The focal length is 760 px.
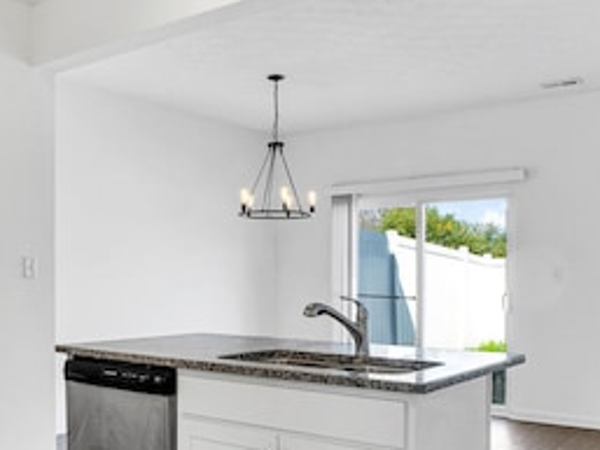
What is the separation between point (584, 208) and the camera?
20.6 feet

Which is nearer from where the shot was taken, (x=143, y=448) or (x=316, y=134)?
(x=143, y=448)

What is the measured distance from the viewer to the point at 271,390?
246 centimetres

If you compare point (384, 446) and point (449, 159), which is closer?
point (384, 446)

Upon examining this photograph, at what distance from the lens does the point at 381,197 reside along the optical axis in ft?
24.2

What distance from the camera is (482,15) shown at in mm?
4383

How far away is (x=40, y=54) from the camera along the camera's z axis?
4121mm

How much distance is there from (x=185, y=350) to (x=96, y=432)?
20.0 inches

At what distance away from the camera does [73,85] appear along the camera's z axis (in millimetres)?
5730

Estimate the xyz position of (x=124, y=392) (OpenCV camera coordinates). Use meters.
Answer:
(-0.68, 0.65, 2.85)

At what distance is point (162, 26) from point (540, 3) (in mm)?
2031

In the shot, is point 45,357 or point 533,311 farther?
point 533,311

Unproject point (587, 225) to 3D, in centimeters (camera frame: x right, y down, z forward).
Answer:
(227, 2, 625)

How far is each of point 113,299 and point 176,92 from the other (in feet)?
5.70

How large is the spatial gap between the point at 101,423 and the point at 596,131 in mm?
4774

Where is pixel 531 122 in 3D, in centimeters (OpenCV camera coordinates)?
(189, -83, 650)

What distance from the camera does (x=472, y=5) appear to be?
4.24 m

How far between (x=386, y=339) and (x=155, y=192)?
8.73ft

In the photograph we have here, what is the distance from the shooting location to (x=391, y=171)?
7.22m

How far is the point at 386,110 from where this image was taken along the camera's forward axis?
6790 millimetres

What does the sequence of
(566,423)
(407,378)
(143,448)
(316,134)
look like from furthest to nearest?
(316,134)
(566,423)
(143,448)
(407,378)

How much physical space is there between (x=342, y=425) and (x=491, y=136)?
4821mm

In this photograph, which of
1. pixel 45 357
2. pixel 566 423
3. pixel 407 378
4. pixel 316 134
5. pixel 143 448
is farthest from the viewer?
pixel 316 134
